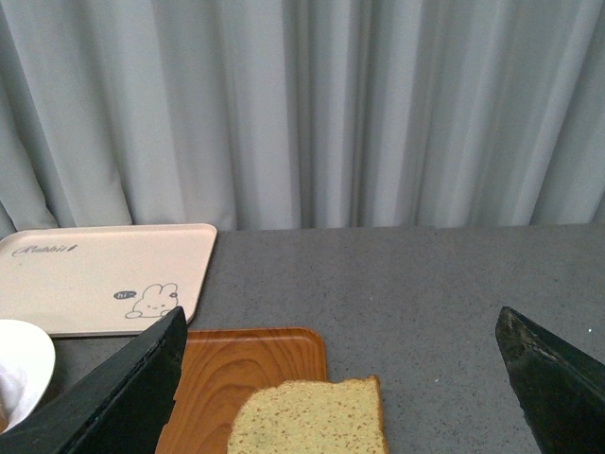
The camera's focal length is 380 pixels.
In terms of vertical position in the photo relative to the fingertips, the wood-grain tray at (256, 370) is further down.
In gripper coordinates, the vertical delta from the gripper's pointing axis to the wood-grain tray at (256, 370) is 286 millimeters down.
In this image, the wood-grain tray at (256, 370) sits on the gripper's left.
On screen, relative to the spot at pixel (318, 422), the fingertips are higher.
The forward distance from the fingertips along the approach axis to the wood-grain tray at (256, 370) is 219 millimeters.
